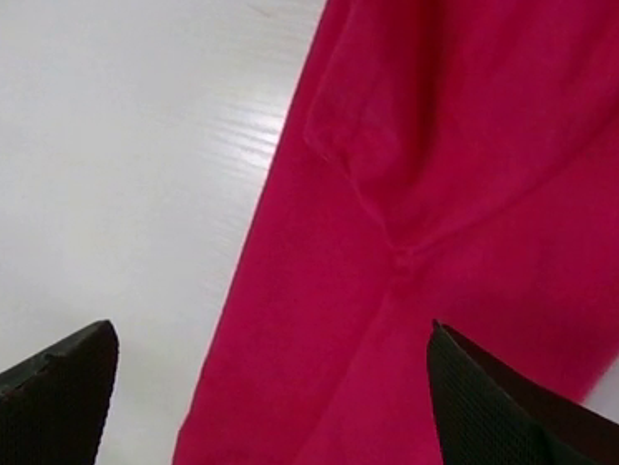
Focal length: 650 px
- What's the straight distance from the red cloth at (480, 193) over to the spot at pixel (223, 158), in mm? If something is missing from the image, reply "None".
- Just about 130 mm.
